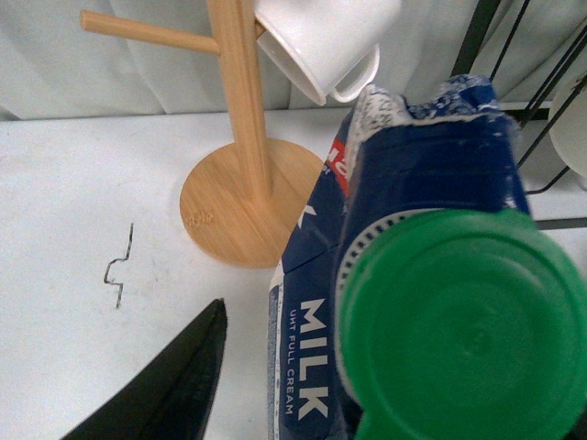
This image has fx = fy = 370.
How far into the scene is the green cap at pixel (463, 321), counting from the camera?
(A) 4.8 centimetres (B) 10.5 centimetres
A
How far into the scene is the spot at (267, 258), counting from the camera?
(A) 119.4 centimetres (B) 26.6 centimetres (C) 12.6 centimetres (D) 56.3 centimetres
B
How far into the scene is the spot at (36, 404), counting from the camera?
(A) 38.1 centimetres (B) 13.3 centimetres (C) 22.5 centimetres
C
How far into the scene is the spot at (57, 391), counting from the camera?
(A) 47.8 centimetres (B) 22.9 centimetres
B
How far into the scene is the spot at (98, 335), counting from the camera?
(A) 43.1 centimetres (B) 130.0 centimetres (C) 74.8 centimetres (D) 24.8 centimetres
D
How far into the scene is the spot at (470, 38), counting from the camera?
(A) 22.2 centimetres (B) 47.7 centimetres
A
